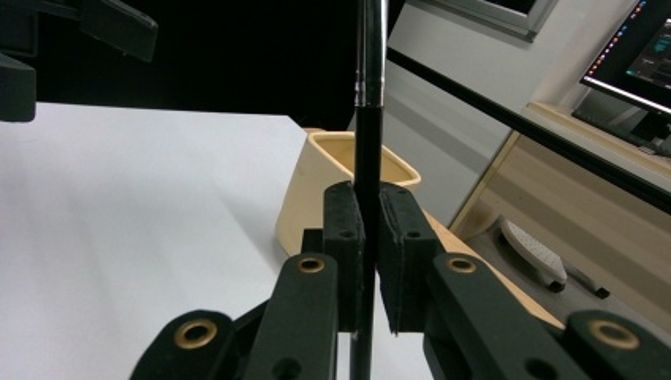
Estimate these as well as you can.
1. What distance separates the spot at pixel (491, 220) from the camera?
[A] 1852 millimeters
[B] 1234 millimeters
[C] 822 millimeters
[A]
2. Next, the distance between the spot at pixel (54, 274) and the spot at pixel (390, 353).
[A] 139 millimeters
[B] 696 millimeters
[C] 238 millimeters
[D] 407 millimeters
[C]
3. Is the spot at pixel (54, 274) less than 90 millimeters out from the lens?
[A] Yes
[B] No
[B]
